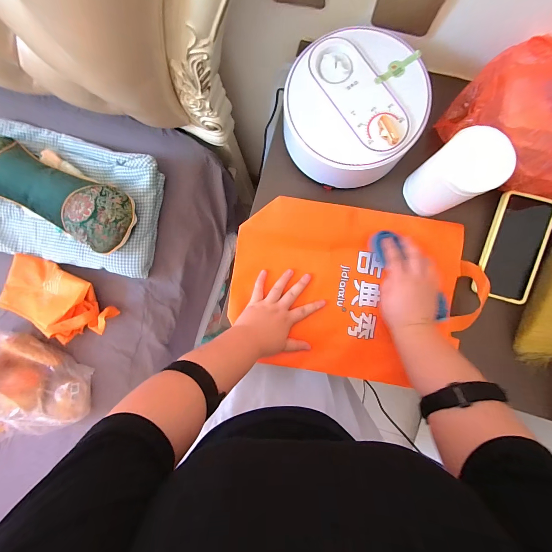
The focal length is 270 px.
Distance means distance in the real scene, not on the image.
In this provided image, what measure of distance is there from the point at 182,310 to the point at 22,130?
60.5cm

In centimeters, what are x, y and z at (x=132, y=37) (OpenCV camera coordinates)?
(-20.8, -34.7, 39.5)

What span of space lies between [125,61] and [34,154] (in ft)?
1.366

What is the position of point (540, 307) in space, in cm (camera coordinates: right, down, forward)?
(40.5, 4.8, 41.6)

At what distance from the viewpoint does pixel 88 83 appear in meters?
0.489

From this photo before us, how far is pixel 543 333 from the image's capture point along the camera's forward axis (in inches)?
16.46

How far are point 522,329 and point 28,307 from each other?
1.032 metres

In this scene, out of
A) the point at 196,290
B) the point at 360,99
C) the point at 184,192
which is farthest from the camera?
the point at 196,290

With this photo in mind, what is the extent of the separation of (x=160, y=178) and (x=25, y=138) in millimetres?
393

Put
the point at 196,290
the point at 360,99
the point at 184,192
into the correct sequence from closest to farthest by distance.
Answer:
the point at 360,99
the point at 184,192
the point at 196,290

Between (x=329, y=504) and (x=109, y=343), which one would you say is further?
(x=109, y=343)

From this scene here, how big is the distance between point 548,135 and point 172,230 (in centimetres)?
69.9

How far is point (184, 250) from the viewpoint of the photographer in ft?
2.317

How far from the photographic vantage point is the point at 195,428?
287mm

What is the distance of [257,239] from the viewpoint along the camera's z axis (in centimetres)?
45.1

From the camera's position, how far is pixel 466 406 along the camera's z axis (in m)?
0.304

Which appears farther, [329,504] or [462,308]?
[462,308]

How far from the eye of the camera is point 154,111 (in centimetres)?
56.6

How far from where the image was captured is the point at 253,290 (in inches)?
18.05

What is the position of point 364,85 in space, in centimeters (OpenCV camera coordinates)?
(12.1, -26.0, 37.1)

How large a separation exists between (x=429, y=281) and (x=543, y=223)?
213mm

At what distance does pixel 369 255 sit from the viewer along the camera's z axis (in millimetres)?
462

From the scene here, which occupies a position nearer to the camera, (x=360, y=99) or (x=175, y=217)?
(x=360, y=99)
